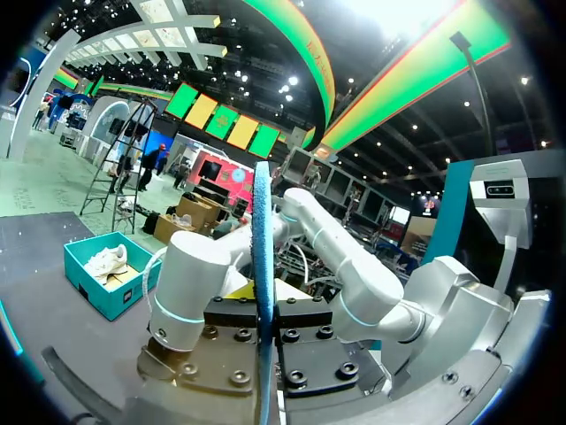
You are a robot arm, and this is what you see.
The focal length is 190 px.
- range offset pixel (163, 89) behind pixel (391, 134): 1.2 metres.
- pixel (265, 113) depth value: 6.8 metres.
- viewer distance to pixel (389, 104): 3.4 metres.
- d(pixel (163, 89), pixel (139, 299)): 9.3 metres.
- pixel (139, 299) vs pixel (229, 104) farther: Pixel (229, 104).
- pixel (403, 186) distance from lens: 6.4 metres.
